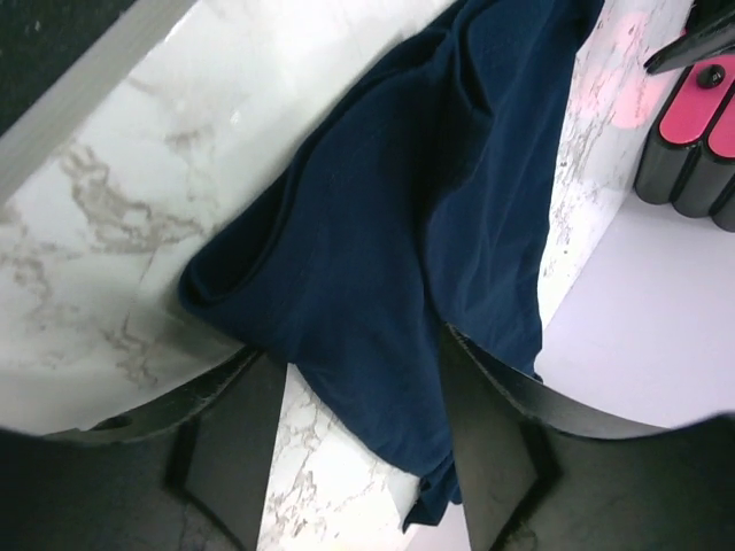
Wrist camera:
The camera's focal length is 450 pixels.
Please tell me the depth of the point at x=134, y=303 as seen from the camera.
10.3 centimetres
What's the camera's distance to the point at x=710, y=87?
58.4 centimetres
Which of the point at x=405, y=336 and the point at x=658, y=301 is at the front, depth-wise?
the point at x=405, y=336
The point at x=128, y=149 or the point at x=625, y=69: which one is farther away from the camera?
the point at x=625, y=69
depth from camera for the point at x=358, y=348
18.4 centimetres
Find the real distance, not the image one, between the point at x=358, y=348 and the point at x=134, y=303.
9.8 centimetres
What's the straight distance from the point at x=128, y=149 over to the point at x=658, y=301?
79.0 centimetres
